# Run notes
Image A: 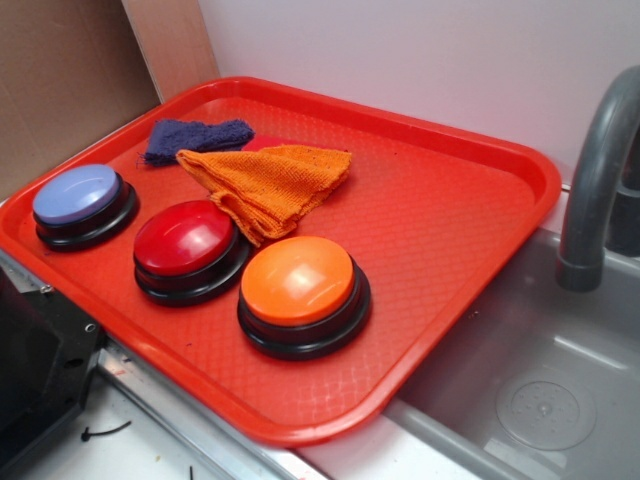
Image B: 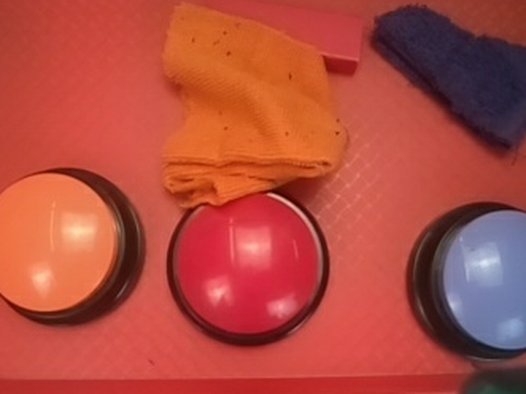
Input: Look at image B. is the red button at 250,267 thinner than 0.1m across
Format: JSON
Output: {"result": true}
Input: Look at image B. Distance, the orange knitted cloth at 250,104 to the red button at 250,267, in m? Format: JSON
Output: {"result_m": 0.081}
